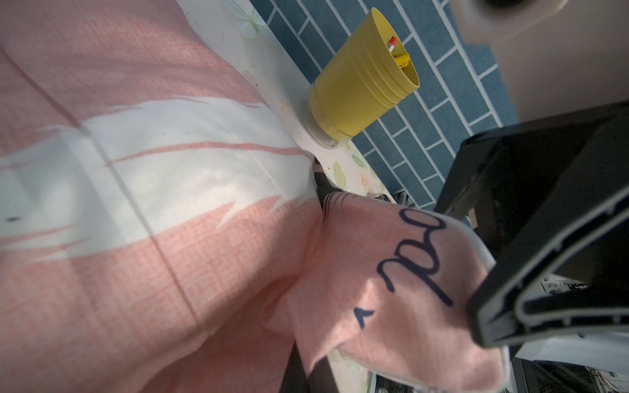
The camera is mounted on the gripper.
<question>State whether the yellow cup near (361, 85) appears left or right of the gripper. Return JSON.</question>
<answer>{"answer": "right"}</answer>
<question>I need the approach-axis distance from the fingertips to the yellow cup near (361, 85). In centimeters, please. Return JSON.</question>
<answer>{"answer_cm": 27.8}</answer>
